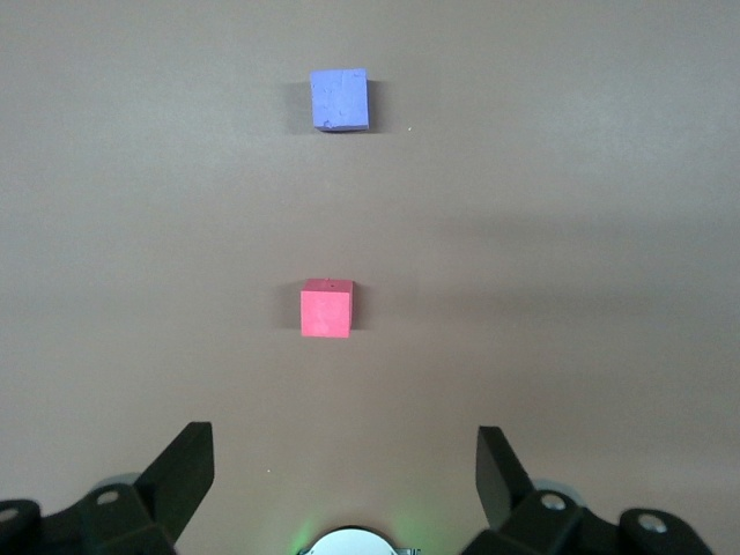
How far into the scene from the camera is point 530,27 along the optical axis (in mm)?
522

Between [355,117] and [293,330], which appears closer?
[355,117]

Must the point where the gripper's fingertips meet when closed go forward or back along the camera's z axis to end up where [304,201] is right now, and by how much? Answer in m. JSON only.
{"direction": "forward", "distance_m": 0.411}

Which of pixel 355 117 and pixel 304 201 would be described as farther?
pixel 304 201

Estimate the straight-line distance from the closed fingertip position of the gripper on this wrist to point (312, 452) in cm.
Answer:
54.5

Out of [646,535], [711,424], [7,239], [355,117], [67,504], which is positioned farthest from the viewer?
[67,504]

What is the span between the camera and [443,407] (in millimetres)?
647

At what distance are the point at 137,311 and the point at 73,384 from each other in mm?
156

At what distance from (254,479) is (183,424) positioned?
5.37 inches

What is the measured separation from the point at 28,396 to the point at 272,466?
0.370 meters

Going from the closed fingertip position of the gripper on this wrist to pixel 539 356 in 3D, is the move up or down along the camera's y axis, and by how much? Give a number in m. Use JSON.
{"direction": "down", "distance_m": 0.042}

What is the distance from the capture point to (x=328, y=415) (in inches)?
25.68

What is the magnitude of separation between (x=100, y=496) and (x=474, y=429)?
0.607 m

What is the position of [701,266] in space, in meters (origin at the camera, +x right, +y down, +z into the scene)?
(0.436, -0.021, 0.590)

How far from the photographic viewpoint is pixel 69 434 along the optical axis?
2.181ft

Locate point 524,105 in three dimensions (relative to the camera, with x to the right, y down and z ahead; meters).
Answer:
(0.184, -0.216, 0.544)

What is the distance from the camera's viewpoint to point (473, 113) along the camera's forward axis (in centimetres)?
54.7

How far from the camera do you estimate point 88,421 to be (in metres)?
0.659

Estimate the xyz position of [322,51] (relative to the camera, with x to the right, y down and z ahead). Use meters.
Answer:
(-0.062, -0.275, 0.531)

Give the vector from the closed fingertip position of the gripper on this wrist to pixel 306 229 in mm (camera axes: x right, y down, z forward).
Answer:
(-76, -131, 420)

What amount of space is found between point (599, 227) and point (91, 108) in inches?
25.94

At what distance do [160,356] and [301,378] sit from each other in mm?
202

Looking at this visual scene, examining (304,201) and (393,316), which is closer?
(304,201)

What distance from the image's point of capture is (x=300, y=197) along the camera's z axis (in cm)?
57.4

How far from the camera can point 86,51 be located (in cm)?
53.4

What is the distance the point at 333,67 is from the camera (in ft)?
1.756

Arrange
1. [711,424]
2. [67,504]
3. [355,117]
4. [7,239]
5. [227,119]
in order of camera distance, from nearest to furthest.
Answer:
[355,117] → [227,119] → [7,239] → [711,424] → [67,504]
